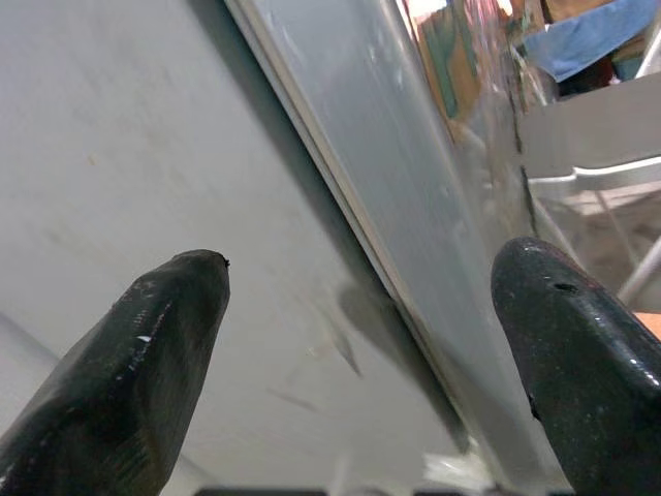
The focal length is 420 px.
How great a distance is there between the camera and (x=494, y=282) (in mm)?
100

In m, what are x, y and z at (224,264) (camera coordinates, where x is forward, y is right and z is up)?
(0.106, -0.028, -0.003)

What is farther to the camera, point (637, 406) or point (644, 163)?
point (644, 163)

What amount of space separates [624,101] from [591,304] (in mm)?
1026

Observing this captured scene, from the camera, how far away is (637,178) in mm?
713

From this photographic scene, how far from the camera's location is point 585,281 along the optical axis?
76mm

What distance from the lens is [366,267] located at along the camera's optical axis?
147 millimetres

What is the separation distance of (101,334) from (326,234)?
84 mm

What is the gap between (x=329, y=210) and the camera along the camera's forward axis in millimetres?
136

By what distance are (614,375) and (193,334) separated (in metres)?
0.070

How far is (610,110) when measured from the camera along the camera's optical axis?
86.3 cm

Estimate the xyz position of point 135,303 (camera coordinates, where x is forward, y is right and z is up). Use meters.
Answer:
(0.070, -0.033, -0.009)

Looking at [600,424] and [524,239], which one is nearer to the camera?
[600,424]

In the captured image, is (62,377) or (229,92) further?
(229,92)

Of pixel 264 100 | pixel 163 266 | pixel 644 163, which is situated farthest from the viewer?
pixel 644 163

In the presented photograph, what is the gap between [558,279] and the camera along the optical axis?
0.078 meters

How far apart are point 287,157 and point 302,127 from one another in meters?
0.011

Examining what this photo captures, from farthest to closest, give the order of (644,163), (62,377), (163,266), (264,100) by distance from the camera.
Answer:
(644,163) → (264,100) → (163,266) → (62,377)

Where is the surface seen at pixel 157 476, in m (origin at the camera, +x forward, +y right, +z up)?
(0.068, -0.029, -0.037)

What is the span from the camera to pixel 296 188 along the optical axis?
131mm

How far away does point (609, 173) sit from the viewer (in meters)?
0.725
